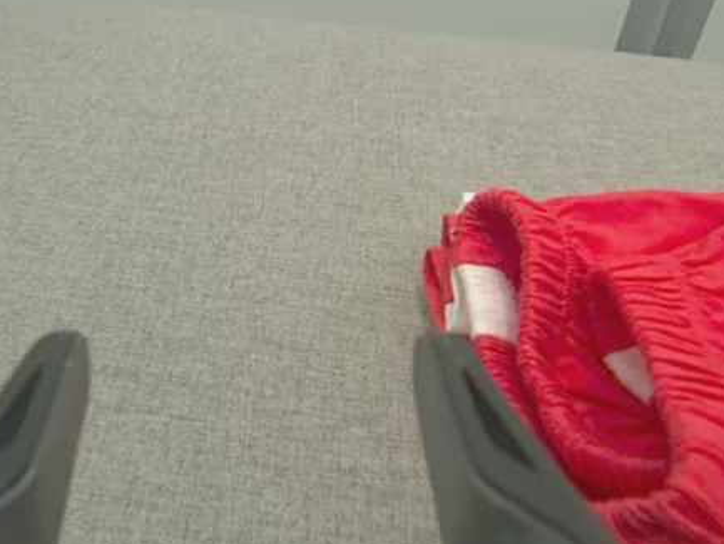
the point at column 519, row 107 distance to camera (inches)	14
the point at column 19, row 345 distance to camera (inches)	8
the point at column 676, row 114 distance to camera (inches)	14
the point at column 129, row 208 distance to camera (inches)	10
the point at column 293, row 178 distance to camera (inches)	11
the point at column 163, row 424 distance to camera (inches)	8
